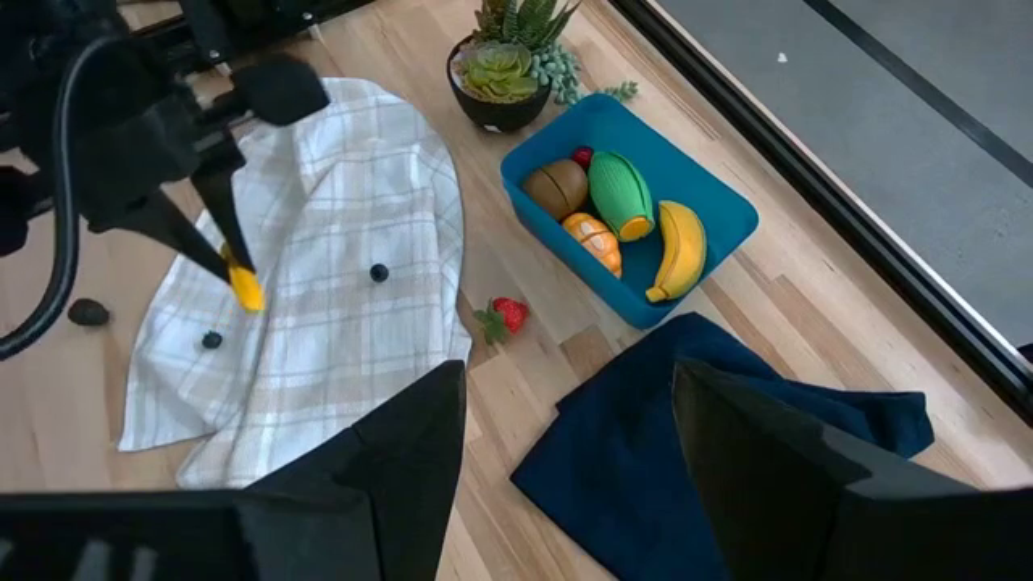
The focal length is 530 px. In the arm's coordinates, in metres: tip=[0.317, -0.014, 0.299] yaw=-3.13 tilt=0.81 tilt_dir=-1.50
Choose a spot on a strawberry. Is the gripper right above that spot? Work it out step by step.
Strawberry: pixel (507, 315)
Spot straight below the gripper: (564, 497)
Gap right in the picture ≈ -0.043 m
Gap up in the picture ≈ 0.134 m
Picture right, in the arm's axes = (cos(yaw), sin(yaw)) = (cos(-3.13), sin(-3.13)) = (-1.000, -0.012)
Picture up, in the arm's axes = (-sin(yaw), cos(yaw)) = (0.012, -1.000)
Move = gap right × picture right + gap up × picture up = -0.043 × (-1.000, -0.012) + 0.134 × (0.012, -1.000) = (0.045, -0.133) m
Target = tip + move = (0.317, -0.014) + (0.045, -0.133) = (0.362, -0.147) m
Distance to move = √(0.045² + (-0.133)²) = 0.140 m
Lined up (within 0.02 m)? 0.140 ≥ 0.02, so no
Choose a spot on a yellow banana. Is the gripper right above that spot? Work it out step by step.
Yellow banana: pixel (681, 247)
Spot straight below the gripper: (564, 497)
Gap right in the picture ≈ 0.100 m
Gap up in the picture ≈ 0.192 m
Picture right, in the arm's axes = (cos(yaw), sin(yaw)) = (cos(-3.13), sin(-3.13)) = (-1.000, -0.012)
Picture up, in the arm's axes = (-sin(yaw), cos(yaw)) = (0.012, -1.000)
Move = gap right × picture right + gap up × picture up = 0.100 × (-1.000, -0.012) + 0.192 × (0.012, -1.000) = (-0.098, -0.193) m
Target = tip + move = (0.317, -0.014) + (-0.098, -0.193) = (0.219, -0.207) m
Distance to move = √((-0.098)² + (-0.193)²) = 0.216 m
Lined up (within 0.02 m)? 0.216 ≥ 0.02, so no
